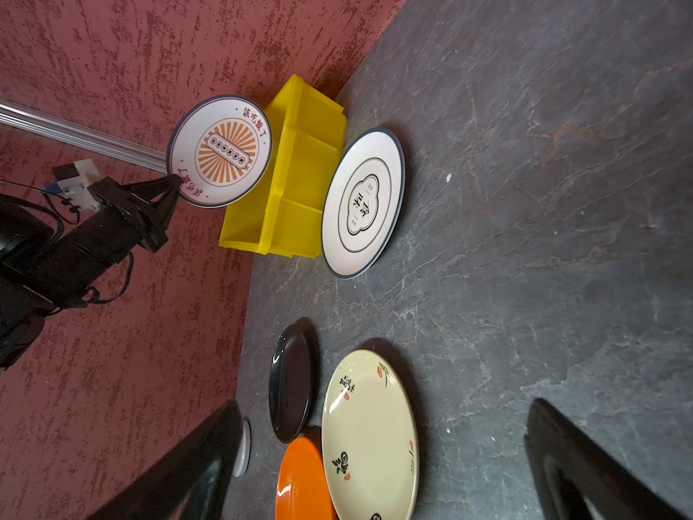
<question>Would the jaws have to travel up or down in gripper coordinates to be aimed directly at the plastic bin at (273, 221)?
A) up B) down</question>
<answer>B) down</answer>
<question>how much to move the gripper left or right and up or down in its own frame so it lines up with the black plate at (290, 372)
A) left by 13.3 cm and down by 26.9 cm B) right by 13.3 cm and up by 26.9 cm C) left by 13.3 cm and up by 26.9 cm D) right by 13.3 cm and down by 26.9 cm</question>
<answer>A) left by 13.3 cm and down by 26.9 cm</answer>
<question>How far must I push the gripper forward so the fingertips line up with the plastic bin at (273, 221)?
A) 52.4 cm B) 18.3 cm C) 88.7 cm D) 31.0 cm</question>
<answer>D) 31.0 cm</answer>
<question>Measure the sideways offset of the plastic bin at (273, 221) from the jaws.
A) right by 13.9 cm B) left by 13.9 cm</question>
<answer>B) left by 13.9 cm</answer>
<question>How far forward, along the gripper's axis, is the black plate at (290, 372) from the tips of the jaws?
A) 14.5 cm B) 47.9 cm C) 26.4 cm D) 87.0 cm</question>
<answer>C) 26.4 cm</answer>
